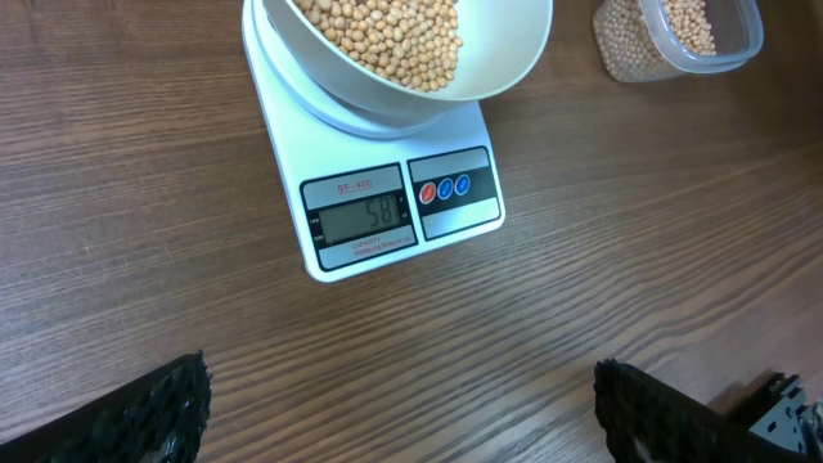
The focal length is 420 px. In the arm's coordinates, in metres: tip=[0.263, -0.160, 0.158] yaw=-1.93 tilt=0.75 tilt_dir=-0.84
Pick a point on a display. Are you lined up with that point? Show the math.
Display: at (364, 217)
Going straight down, the gripper lands at: (296, 337)
Offset right in the image ≈ 0.035 m
Offset up in the image ≈ 0.073 m
Image right, in the arm's axes = (cos(yaw), sin(yaw)) = (cos(-1.93), sin(-1.93)) = (-0.352, -0.936)
Image up, in the arm's axes = (-sin(yaw), cos(yaw)) = (0.936, -0.352)
Move = offset right × image right + offset up × image up = 0.035 × (-0.352, -0.936) + 0.073 × (0.936, -0.352) = (0.056, -0.058) m
New position = tip + move = (0.263, -0.160) + (0.056, -0.058) = (0.319, -0.218) m
Length of the move = √(0.056² + (-0.058)²) = 0.081 m
Lined up (within 0.02 m)? 0.081 ≥ 0.02, so no
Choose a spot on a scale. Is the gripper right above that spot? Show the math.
Scale: at (392, 181)
Going straight down, the gripper lands at: (296, 337)
Offset right in the image ≈ 0.052 m
Offset up in the image ≈ 0.098 m
Image right, in the arm's axes = (cos(yaw), sin(yaw)) = (cos(-1.93), sin(-1.93)) = (-0.352, -0.936)
Image up, in the arm's axes = (-sin(yaw), cos(yaw)) = (0.936, -0.352)
Move = offset right × image right + offset up × image up = 0.052 × (-0.352, -0.936) + 0.098 × (0.936, -0.352) = (0.073, -0.083) m
New position = tip + move = (0.263, -0.160) + (0.073, -0.083) = (0.336, -0.243) m
Length of the move = √(0.073² + (-0.083)²) = 0.111 m
Lined up (within 0.02 m)? 0.111 ≥ 0.02, so no
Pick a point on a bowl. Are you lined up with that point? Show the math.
Bowl: at (504, 27)
Going straight down, the gripper lands at: (296, 337)
Offset right in the image ≈ 0.104 m
Offset up in the image ≈ 0.191 m
Image right, in the arm's axes = (cos(yaw), sin(yaw)) = (cos(-1.93), sin(-1.93)) = (-0.352, -0.936)
Image up, in the arm's axes = (-sin(yaw), cos(yaw)) = (0.936, -0.352)
Move = offset right × image right + offset up × image up = 0.104 × (-0.352, -0.936) + 0.191 × (0.936, -0.352) = (0.142, -0.165) m
New position = tip + move = (0.263, -0.160) + (0.142, -0.165) = (0.405, -0.325) m
Length of the move = √(0.142² + (-0.165)²) = 0.218 m
Lined up (within 0.02 m)? 0.218 ≥ 0.02, so no
